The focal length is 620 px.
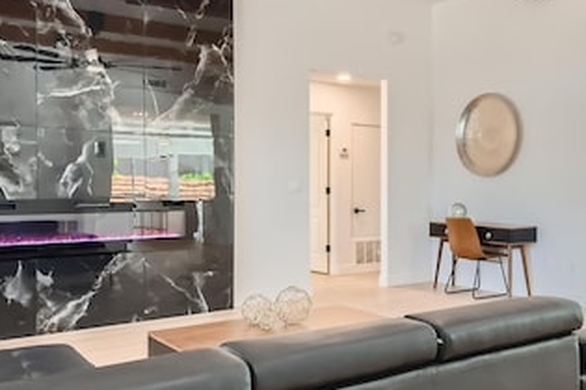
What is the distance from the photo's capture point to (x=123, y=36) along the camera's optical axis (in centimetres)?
502

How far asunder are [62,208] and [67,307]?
0.78 m

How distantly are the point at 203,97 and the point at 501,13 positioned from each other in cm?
346

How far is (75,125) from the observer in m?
4.76

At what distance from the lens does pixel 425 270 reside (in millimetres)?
7454

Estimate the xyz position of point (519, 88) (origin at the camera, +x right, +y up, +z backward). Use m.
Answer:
(2.37, 1.12, -6.62)

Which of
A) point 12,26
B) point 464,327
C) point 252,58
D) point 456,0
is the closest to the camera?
point 464,327

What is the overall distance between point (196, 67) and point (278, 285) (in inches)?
88.0

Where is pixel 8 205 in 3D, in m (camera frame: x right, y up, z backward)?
(-2.11, -0.08, -4.45)

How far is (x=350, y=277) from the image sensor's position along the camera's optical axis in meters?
7.88

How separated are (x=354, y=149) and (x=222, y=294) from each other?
3568mm

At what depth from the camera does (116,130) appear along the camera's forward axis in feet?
16.3

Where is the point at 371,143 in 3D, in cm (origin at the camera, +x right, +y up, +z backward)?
(107, 71, -867)

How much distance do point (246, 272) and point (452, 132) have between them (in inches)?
121

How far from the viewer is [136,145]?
5.08m

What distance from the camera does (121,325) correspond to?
4.99 metres

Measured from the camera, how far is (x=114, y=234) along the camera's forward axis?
498 centimetres

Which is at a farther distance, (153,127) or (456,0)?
(456,0)

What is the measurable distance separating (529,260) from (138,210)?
402 cm

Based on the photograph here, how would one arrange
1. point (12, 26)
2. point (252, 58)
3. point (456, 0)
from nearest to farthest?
point (12, 26)
point (252, 58)
point (456, 0)

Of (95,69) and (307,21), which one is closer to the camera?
(95,69)

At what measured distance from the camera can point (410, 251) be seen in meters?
7.35

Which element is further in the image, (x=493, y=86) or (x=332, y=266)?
(x=332, y=266)
